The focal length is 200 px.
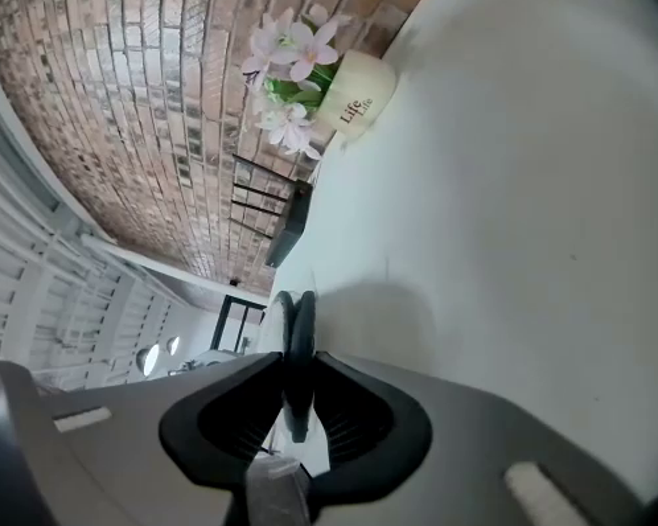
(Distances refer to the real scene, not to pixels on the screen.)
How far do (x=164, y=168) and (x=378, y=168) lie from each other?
0.826m

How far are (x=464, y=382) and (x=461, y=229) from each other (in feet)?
0.258

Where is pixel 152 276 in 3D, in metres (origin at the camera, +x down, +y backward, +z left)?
(0.266, -2.487, 2.828)

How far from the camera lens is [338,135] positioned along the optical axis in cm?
41.2

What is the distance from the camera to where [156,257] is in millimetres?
1498

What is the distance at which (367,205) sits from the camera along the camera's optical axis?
21.3 cm

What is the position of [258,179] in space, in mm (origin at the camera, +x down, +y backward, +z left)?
(-291, -624, 238)

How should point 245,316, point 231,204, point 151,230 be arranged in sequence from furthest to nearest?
1. point 245,316
2. point 151,230
3. point 231,204

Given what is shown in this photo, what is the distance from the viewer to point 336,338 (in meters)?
0.191

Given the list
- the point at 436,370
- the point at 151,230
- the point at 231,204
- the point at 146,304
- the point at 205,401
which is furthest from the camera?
the point at 146,304

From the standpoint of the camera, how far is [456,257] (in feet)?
0.345

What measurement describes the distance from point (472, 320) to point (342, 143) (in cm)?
38.3

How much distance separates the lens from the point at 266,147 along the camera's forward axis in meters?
0.506

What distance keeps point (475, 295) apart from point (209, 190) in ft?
2.859

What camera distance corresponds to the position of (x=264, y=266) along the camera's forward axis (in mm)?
1350

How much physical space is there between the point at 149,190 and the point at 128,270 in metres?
2.324

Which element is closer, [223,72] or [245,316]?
[223,72]

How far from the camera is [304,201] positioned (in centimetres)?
46.9

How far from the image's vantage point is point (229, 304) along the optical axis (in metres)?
1.667

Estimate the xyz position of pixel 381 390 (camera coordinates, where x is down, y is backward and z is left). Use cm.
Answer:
(5.1, -7.3, -2.2)

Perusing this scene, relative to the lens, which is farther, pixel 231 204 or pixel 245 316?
pixel 245 316

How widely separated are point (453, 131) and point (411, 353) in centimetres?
15.3

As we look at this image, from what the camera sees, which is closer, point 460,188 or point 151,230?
point 460,188
